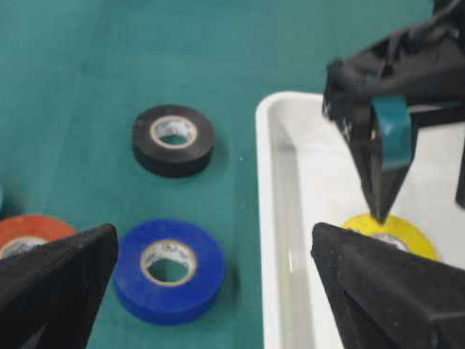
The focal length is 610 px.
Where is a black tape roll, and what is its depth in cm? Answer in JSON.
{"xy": [161, 125], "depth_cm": 49.0}
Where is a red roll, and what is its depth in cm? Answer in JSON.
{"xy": [14, 235], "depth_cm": 40.0}
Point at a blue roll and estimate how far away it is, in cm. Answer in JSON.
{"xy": [161, 303], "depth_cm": 38.2}
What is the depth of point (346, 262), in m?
0.127
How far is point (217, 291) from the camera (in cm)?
40.1
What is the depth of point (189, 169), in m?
0.470
